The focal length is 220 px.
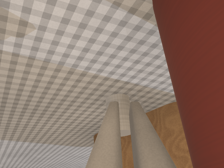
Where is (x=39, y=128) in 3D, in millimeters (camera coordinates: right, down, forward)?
(-77, 48, 233)

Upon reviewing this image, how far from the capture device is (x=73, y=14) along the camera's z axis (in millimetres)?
96

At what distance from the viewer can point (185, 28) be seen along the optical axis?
6.1 cm

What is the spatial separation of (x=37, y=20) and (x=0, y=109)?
0.11 meters

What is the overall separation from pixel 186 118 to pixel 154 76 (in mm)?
91

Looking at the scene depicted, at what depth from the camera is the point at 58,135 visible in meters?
0.26

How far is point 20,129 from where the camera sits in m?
0.23

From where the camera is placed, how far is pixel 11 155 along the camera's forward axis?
13.23 inches

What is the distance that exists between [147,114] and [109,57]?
0.11 meters

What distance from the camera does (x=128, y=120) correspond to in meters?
0.17

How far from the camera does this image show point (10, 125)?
8.47 inches

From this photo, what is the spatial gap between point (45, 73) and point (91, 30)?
48mm

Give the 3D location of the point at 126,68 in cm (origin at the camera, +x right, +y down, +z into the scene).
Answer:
(0.9, -1.0, 14.0)

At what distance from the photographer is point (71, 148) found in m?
0.33

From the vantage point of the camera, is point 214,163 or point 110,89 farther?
point 110,89

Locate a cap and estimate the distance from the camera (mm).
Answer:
(123, 111), 166 mm

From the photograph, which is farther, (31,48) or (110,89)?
(110,89)

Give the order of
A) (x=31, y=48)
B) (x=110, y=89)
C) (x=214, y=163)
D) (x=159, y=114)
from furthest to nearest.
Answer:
(x=159, y=114), (x=110, y=89), (x=31, y=48), (x=214, y=163)
